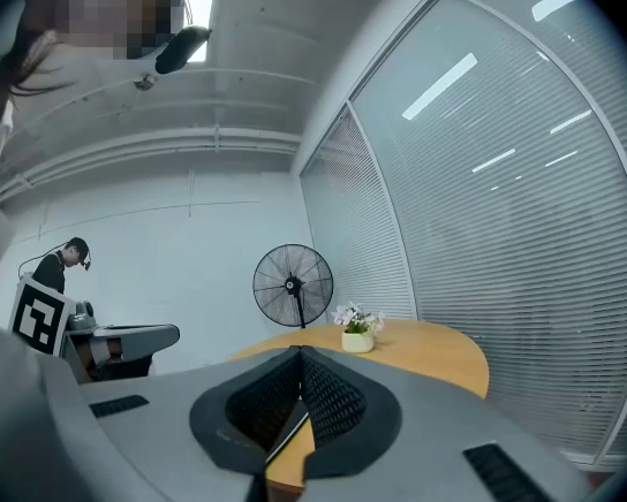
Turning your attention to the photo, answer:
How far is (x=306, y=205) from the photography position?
2099 millimetres

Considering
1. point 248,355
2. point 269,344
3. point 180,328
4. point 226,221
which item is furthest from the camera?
point 226,221

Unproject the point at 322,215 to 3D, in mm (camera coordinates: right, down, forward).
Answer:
(91, -363, 1787)

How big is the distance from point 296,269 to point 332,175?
96.0 centimetres

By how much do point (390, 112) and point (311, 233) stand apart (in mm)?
1393

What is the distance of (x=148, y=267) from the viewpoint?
4.659 ft

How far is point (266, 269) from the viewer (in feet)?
5.46

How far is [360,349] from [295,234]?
68.35 inches

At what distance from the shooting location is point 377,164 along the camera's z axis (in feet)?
3.53

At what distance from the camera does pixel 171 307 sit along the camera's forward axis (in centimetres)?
143.6

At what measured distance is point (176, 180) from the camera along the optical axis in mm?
1754

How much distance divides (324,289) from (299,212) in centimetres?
106.9

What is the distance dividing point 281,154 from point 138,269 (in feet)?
8.02

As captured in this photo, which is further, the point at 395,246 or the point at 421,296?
the point at 395,246

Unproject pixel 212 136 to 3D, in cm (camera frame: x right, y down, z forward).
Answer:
(-111.5, -131.7, 160.1)

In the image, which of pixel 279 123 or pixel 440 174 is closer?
pixel 440 174

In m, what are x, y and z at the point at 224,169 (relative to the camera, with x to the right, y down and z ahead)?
(-1.170, -1.097, 2.045)

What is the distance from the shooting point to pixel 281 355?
0.10 meters

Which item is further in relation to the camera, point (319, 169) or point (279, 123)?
point (279, 123)

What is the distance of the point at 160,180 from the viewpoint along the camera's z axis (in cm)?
166.4

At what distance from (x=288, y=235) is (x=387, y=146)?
1.47m

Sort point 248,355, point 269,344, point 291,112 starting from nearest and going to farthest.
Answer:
1. point 248,355
2. point 269,344
3. point 291,112

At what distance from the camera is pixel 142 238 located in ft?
4.76
